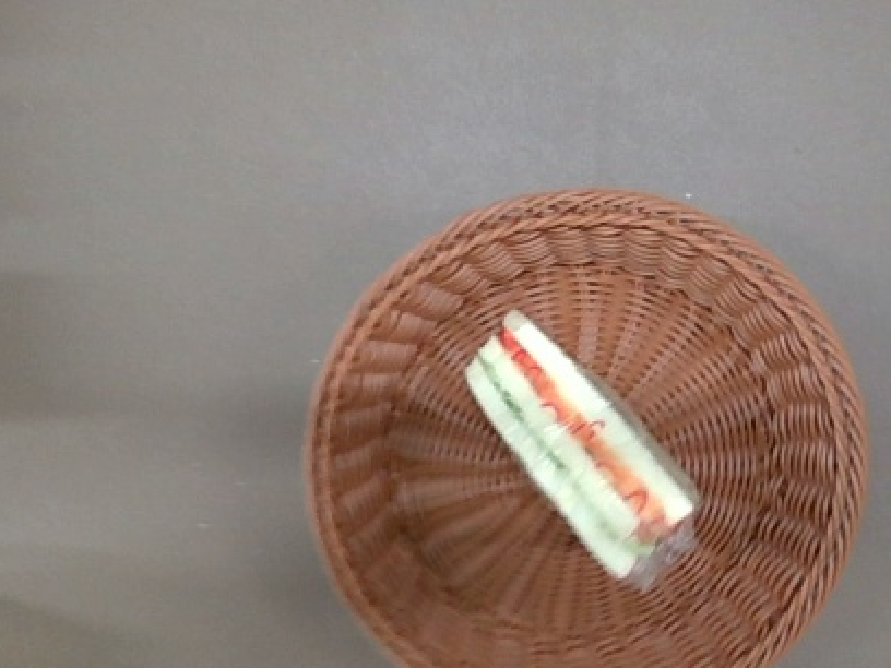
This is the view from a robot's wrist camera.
Prompt: If you measured both the sandwich and the basket at (446,570), which would turn out narrower?
[A] the sandwich
[B] the basket
Response: A

Prompt: The basket at (446,570) is the destination. Which way should the sandwich be pushed: left or right?
[A] left
[B] right
Response: A

Prompt: The sandwich remains still. In the picture, must the basket at (446,570) travel down or up to get to it?
[A] down
[B] up
Response: B

